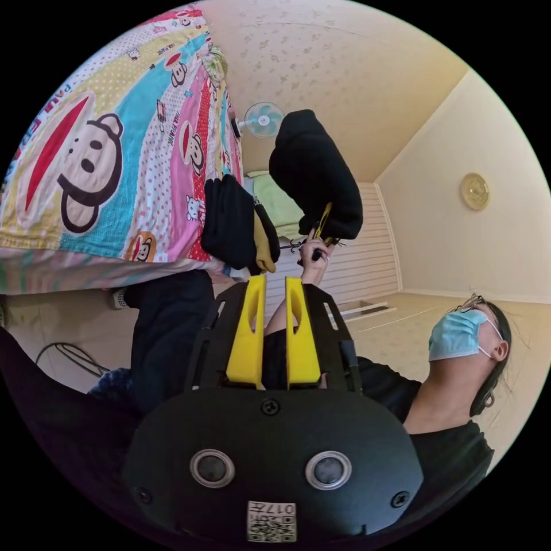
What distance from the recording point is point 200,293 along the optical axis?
61.1 centimetres

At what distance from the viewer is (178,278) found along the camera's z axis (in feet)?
1.898

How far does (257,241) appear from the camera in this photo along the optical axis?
893 mm

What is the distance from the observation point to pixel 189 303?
0.533m

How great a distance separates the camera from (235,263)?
2.689 ft

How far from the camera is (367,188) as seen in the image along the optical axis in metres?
3.197

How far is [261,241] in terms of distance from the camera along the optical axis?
2.936 feet

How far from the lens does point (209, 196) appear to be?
0.654m

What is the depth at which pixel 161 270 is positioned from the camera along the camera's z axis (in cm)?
51.1
